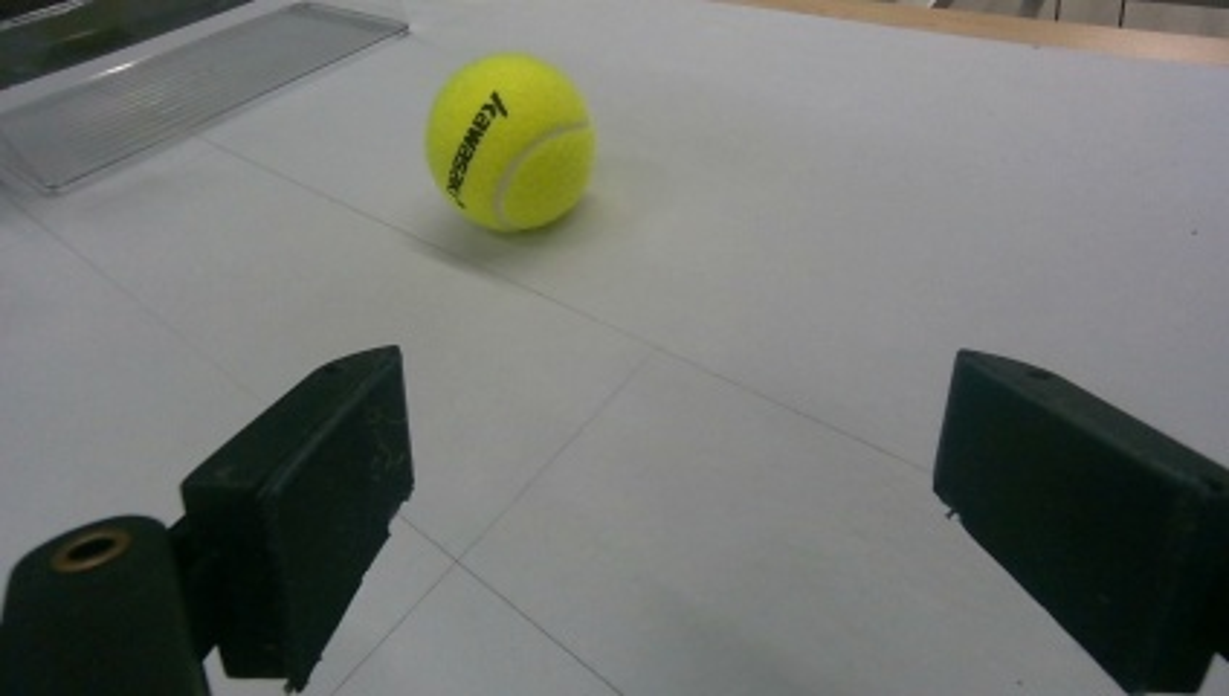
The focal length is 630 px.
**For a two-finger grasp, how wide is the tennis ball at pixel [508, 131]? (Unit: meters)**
0.06 meters

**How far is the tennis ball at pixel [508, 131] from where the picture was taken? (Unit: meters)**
0.22 meters

